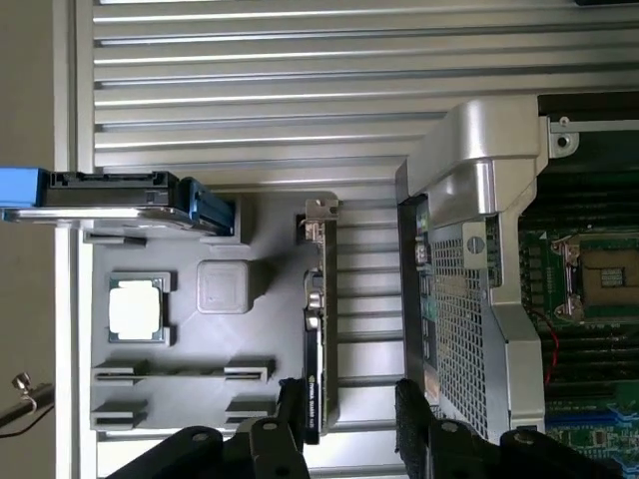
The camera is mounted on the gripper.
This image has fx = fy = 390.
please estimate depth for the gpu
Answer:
Roughly 10.8 inches.
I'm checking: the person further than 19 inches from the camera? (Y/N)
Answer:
I can't tell, because I don't see any person.
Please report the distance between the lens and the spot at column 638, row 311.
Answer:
It's roughly 13.0 inches from the lens.
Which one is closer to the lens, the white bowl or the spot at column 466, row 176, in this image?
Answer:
The camera can't see the white bowl from here.
